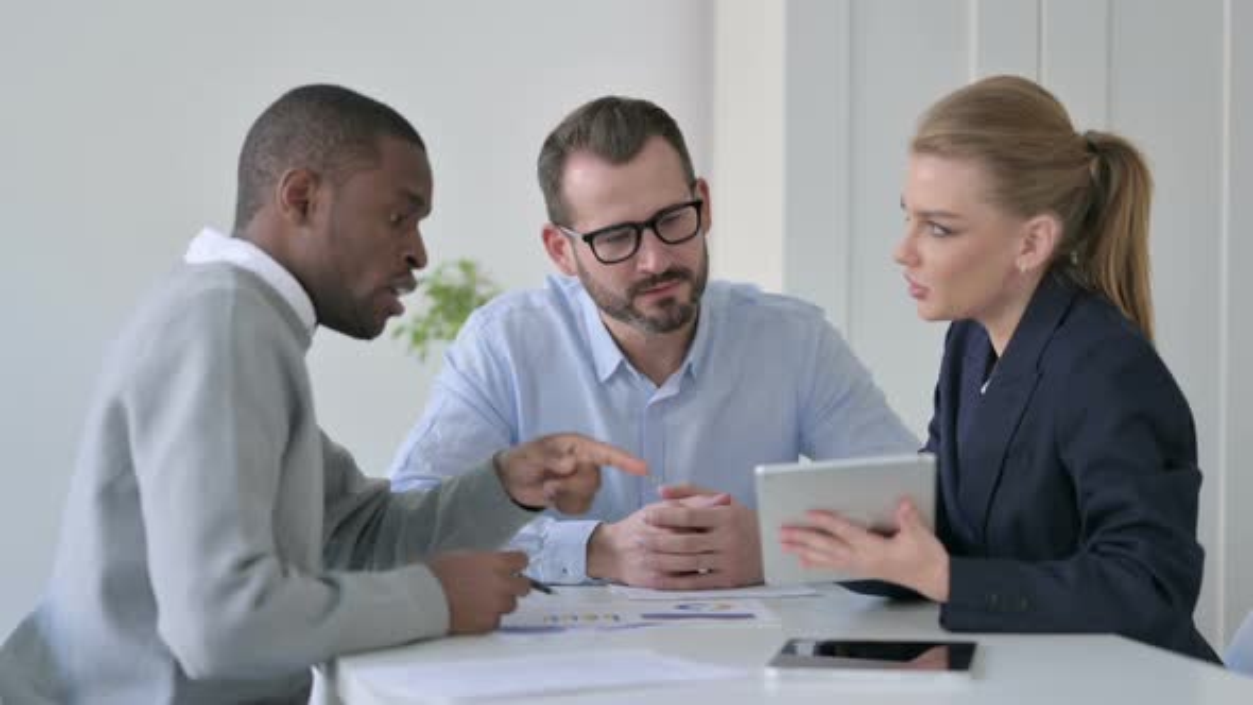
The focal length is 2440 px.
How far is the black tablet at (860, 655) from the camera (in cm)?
169.7
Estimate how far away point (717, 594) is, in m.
2.014
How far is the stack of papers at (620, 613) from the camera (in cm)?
189.2
